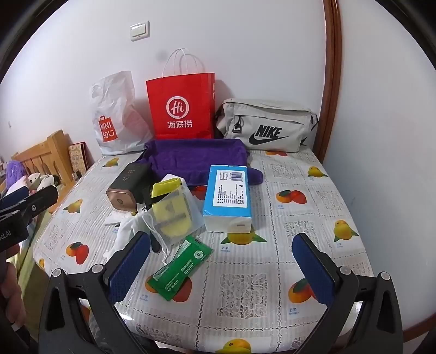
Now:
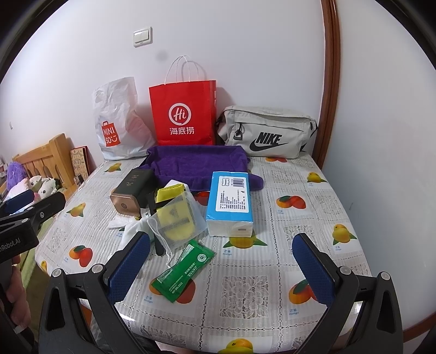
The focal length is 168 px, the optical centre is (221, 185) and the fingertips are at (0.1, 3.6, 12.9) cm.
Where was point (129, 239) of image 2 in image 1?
[126, 237]
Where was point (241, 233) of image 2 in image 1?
[240, 229]
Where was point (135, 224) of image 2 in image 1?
[130, 220]
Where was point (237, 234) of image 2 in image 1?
[236, 230]
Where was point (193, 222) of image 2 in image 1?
[190, 218]
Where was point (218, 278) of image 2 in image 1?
[215, 276]
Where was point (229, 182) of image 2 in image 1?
[227, 175]
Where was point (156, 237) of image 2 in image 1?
[151, 233]
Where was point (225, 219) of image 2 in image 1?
[223, 214]
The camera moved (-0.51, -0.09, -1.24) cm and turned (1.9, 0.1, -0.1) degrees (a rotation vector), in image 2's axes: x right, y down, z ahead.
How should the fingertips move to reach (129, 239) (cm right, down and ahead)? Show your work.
Same point in image 1: (126, 237)
Lens distortion: too large to triangulate
Estimated depth ≈ 26.7 cm
Right of the camera ≈ -17.2 cm
Down from the camera ≈ 10.2 cm
Offset = (right, down, depth) - fingertips = (-17.2, 10.2, 26.7) - (0.1, 3.6, 12.9) = (-17.3, 6.6, 13.8) cm
If I closed now, would that point be between the fingertips? no
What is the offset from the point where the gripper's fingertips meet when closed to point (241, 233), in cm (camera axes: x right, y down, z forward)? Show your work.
Same point in image 1: (240, 229)
Lens distortion: small
With the camera's turn undone = (240, 229) rotated by (-1.9, -0.1, 0.1) degrees = (240, 235)
Shift in y = 235 - 233 = 2 px, too small to triangulate
Estimated depth ≈ 32.9 cm
Right of the camera ≈ 4.0 cm
Down from the camera ≈ 9.8 cm
Offset = (right, down, depth) - fingertips = (4.0, 9.8, 32.9) - (0.1, 3.6, 12.9) = (3.9, 6.2, 20.0) cm
If I closed now, would that point be between the fingertips? no
